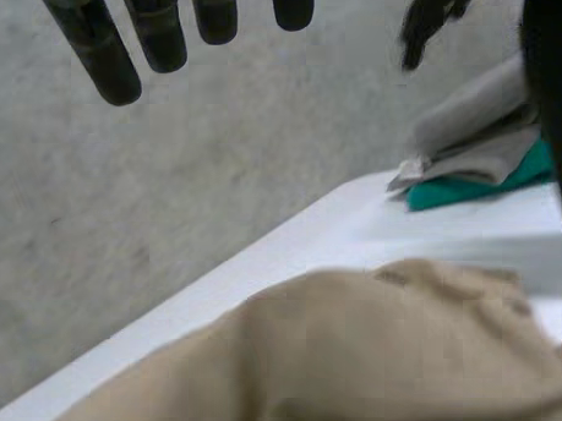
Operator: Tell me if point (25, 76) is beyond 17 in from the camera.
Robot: Yes.
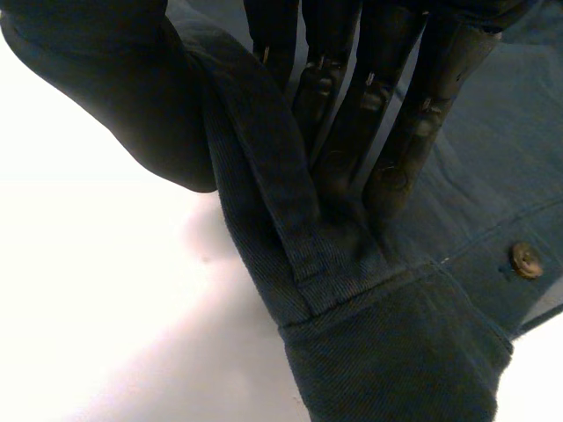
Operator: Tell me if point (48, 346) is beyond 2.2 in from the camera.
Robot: Yes.
